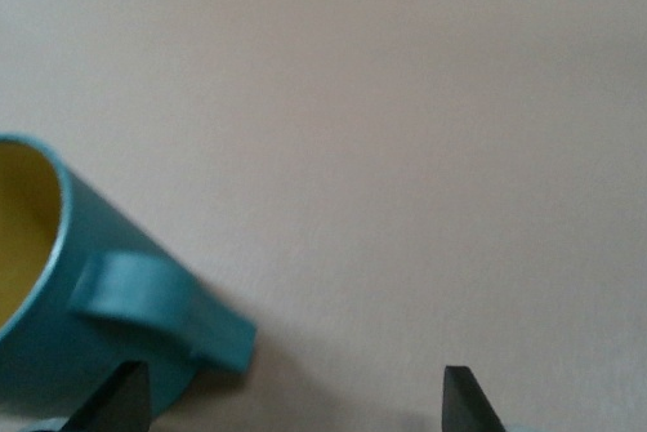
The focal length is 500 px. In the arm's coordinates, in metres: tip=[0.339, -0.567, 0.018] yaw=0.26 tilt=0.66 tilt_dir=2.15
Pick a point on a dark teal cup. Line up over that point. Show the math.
Dark teal cup: pixel (43, 289)
Where the gripper would land: (317, 405)
Gap right in the picture ≈ -0.046 m
Gap up in the picture ≈ 0.015 m
Picture right, in the arm's axes = (cos(yaw), sin(yaw)) = (cos(0.26), sin(0.26)) = (0.966, 0.257)
Picture up, in the arm's axes = (-sin(yaw), cos(yaw)) = (-0.257, 0.966)
Move = gap right · picture right + gap up · picture up = -0.046 · (0.966, 0.257) + 0.015 · (-0.257, 0.966) = (-0.048, 0.003) m
New position = tip + move = (0.339, -0.567) + (-0.048, 0.003) = (0.291, -0.564) m
Distance to move = √((-0.048)² + 0.003²) = 0.048 m
Lined up before moving (within 0.02 m)? 0.048 ≥ 0.02, so no
